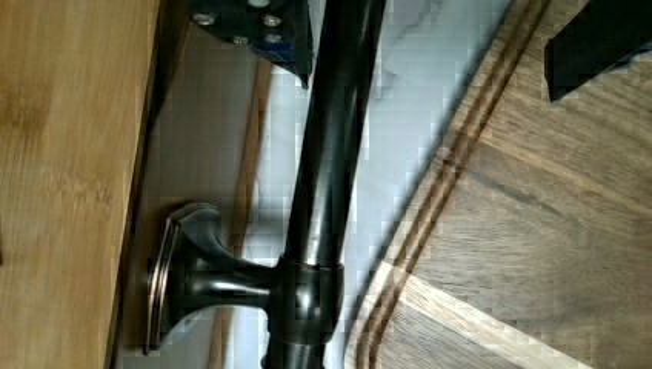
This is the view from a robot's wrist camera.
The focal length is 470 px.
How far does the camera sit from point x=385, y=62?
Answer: Somewhere near 0.245 m.
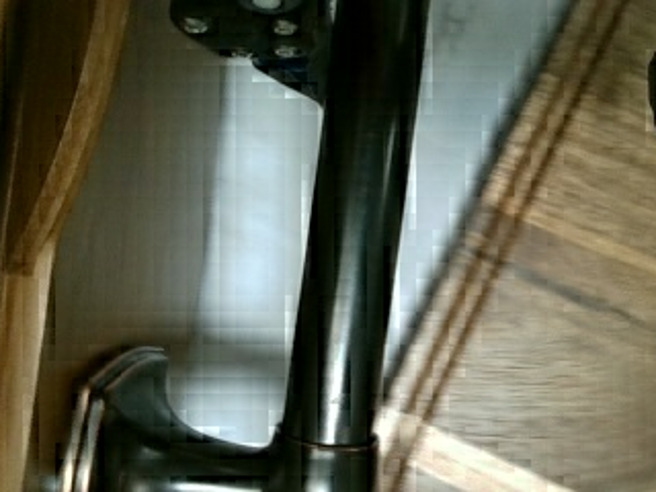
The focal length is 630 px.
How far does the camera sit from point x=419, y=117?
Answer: Somewhere near 0.216 m.
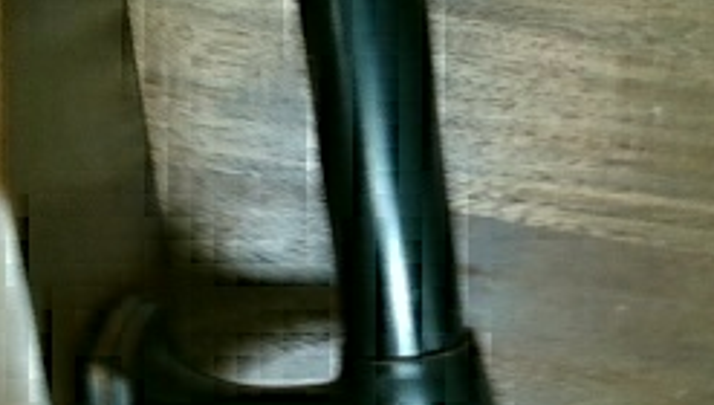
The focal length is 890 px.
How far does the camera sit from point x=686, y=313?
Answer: Somewhere near 0.213 m.
